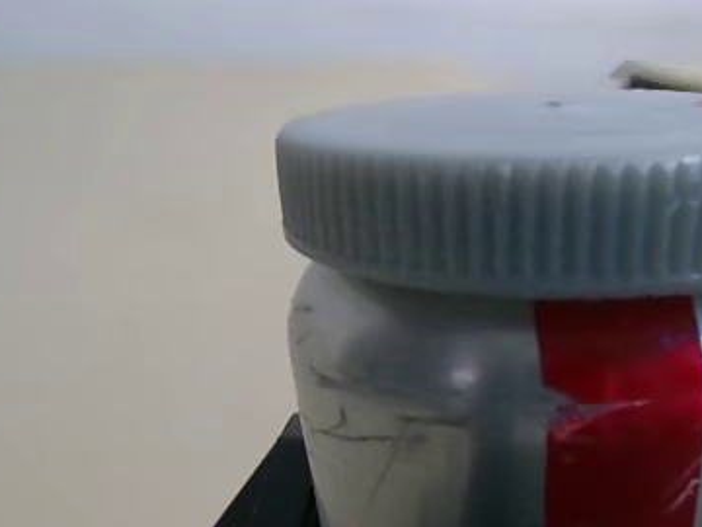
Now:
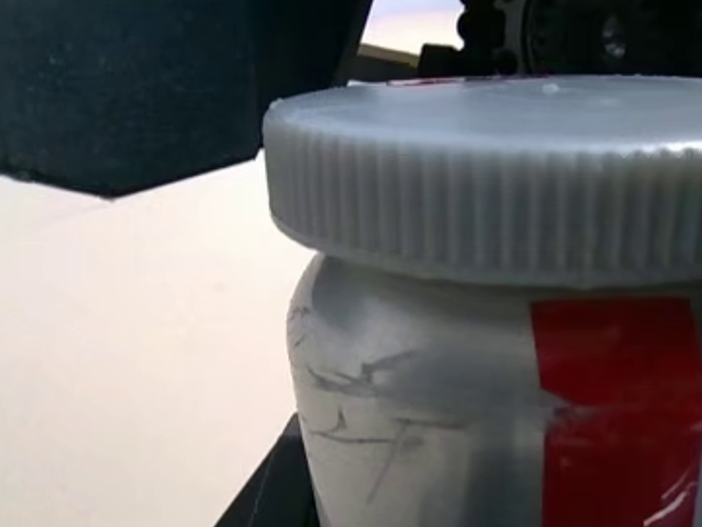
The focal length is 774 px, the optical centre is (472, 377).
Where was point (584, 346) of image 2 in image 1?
moved
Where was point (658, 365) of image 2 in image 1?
moved
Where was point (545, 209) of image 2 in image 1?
moved
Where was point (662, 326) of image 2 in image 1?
moved
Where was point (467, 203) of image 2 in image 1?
moved
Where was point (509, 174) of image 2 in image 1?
moved
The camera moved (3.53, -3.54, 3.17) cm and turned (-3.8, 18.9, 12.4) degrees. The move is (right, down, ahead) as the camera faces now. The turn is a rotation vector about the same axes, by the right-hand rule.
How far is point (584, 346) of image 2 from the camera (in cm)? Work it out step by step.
Same point in image 1: it moved, so can't triangulate
Depth by eye ≈ 6.7 cm
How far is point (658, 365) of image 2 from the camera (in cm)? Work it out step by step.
Same point in image 1: it moved, so can't triangulate
Depth by eye ≈ 6.7 cm
